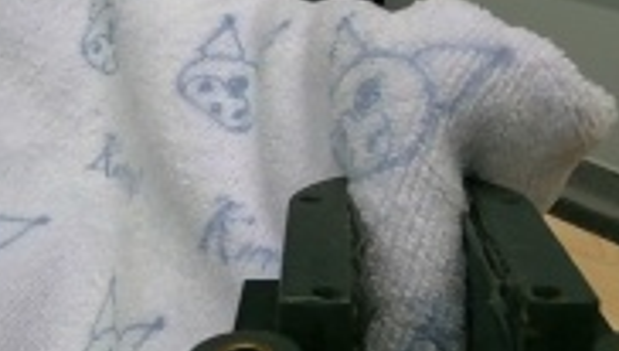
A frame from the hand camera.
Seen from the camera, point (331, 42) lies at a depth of 11.4 centimetres.
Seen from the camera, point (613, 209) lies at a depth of 147.3 centimetres.
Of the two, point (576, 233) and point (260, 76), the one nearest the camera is point (260, 76).
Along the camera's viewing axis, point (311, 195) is 9.6 centimetres out.
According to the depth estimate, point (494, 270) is 8.1 centimetres from the camera.
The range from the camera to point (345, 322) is 7.4 centimetres.
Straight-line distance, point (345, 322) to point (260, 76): 7.1 centimetres.
